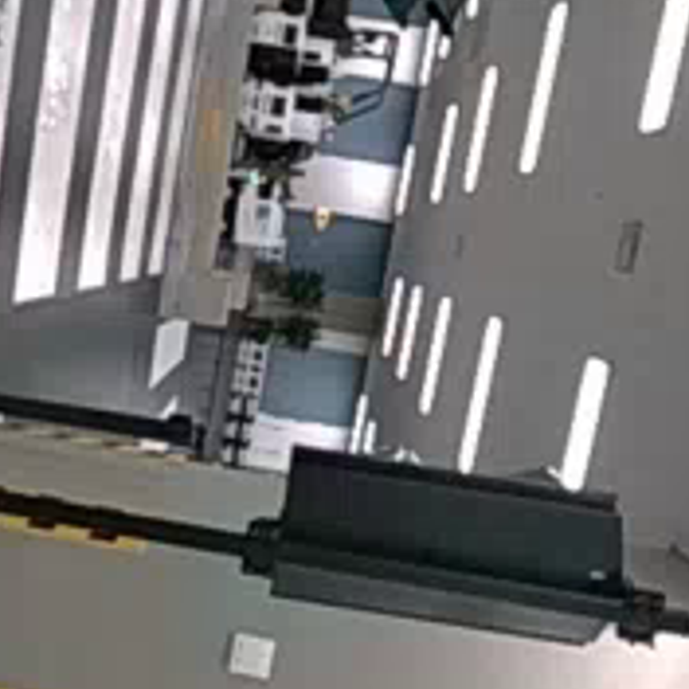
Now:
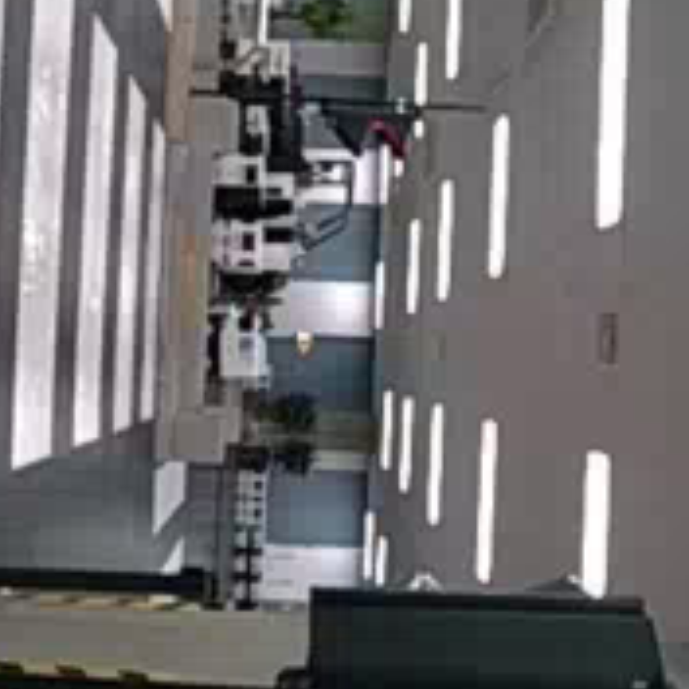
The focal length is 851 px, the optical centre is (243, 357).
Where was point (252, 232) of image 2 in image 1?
[283, 98]
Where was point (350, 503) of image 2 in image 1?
[346, 384]
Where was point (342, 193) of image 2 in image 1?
[381, 69]
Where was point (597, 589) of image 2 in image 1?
[573, 483]
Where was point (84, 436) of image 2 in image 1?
[89, 281]
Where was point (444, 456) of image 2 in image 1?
[445, 348]
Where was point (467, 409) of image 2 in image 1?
[475, 305]
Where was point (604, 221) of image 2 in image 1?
[648, 125]
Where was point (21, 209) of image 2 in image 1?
[46, 35]
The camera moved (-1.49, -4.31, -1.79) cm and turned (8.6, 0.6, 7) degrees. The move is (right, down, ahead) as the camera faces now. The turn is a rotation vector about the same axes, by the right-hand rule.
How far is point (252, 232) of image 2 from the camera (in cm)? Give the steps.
In image 1: (283, 98)
Lens distortion: small
Without the rotation = (283, 98) rotated by (-8.6, -0.6, -7) degrees = (250, 230)
Shift in x = 250 - 252 = -2 px, too small to triangulate
Depth by eye: about 990.6 cm
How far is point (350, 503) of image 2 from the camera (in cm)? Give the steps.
In image 1: (346, 384)
Lens distortion: small
Without the rotation = (346, 384) rotated by (-8.6, -0.6, -7) degrees = (349, 501)
Shift in y = 501 - 503 = -2 px, too small to triangulate
Depth by eye: about 1201.8 cm
